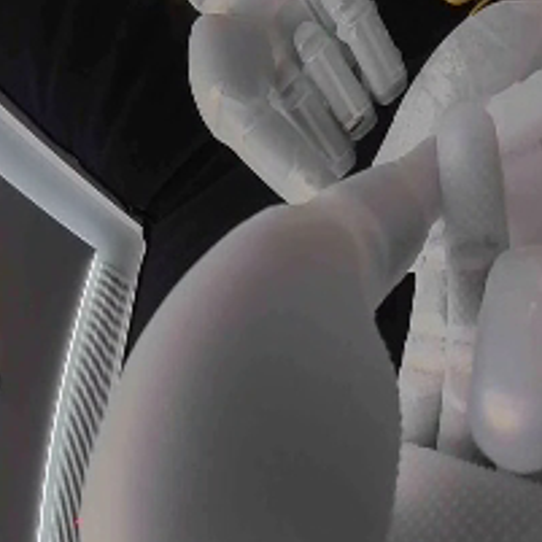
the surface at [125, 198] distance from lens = 1.6 m.
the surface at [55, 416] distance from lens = 1.1 m.
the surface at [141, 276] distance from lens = 1.5 m.
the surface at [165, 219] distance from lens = 1.5 m.
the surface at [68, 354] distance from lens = 1.2 m.
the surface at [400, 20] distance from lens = 0.9 m.
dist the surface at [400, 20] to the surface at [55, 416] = 1.5 m.
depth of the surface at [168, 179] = 1.5 m.
